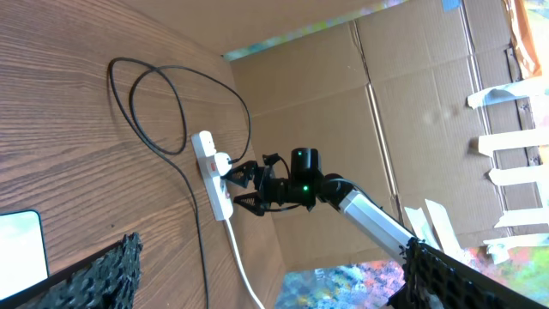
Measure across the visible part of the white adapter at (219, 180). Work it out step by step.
Actual size ≈ 20.2 cm
Edge pixels: (205, 131), (230, 215)
Size in pixels = √((230 - 205)² + (215 - 131)²) = 88 px
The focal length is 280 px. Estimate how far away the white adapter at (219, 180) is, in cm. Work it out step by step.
Depth = focal length · actual size / size in pixels = 280 · 20.2 / 88 = 64.3 cm
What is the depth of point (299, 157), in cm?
64.3
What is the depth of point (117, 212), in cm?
38.2
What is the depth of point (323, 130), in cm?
97.3
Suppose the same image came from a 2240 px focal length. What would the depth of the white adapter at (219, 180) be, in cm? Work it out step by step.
Depth = focal length · actual size / size in pixels = 2240 · 20.2 / 88 = 514.2 cm
